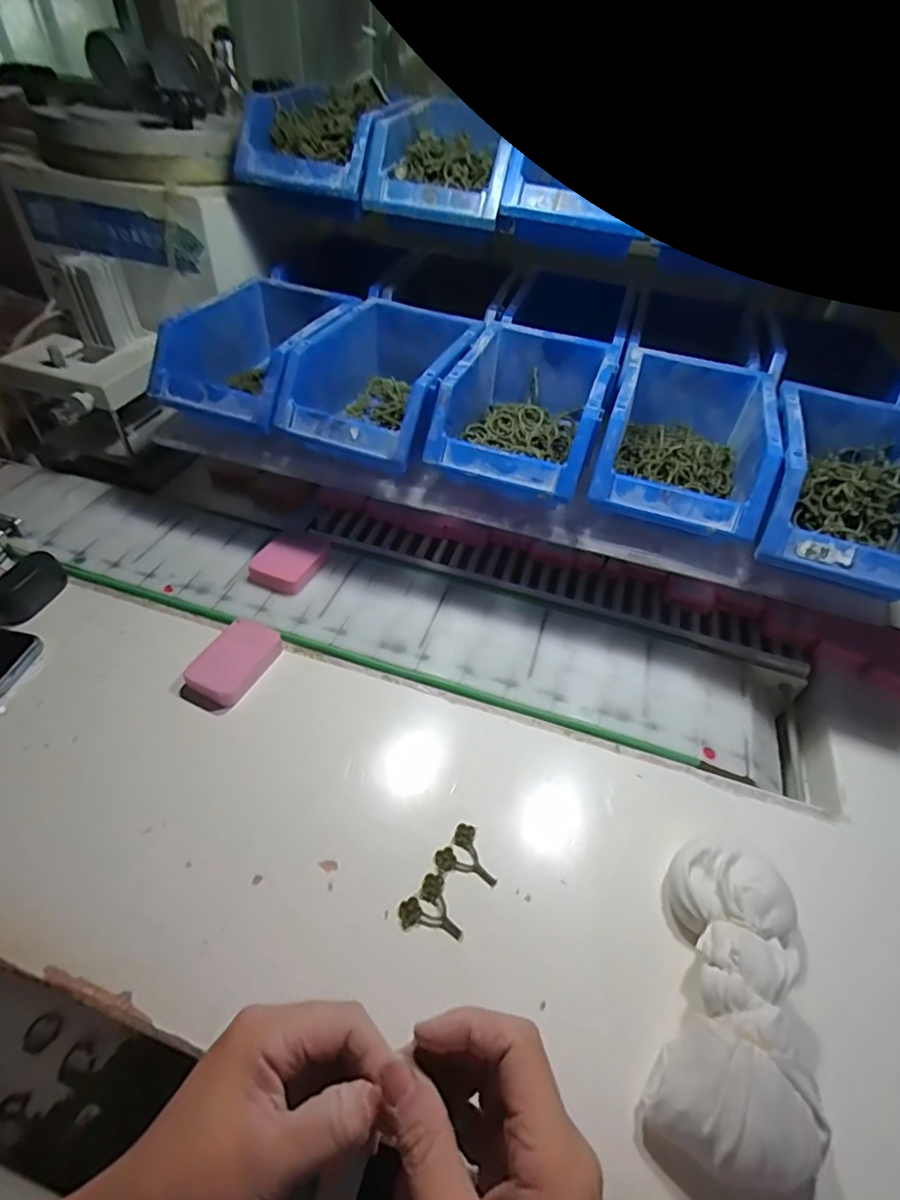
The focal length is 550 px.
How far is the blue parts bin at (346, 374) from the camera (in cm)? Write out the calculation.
Endpoints: (404, 304), (323, 453)
Real span ≈ 15.4 cm
Apparent span = √((404 - 323)² + (453 - 304)²) = 170 px
Distance = focal length · real span / apparent span = 550 · 15.4 / 170 = 49.8 cm
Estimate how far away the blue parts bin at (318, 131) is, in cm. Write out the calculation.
Endpoints: (244, 107), (386, 106)
Real span ≈ 13.6 cm
Apparent span = √((386 - 244)² + (107 - 106)²) = 142 px
Distance = focal length · real span / apparent span = 550 · 13.6 / 142 = 52.7 cm
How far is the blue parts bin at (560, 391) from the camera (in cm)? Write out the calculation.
Endpoints: (552, 333), (501, 494)
Real span ≈ 14.6 cm
Apparent span = √((552 - 501)² + (494 - 333)²) = 169 px
Distance = focal length · real span / apparent span = 550 · 14.6 / 169 = 47.5 cm
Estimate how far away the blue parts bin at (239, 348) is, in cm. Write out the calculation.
Endpoints: (148, 393), (356, 301)
Real span ≈ 21.1 cm
Apparent span = √((356 - 148)² + (393 - 301)²) = 227 px
Distance = focal length · real span / apparent span = 550 · 21.1 / 227 = 51.1 cm
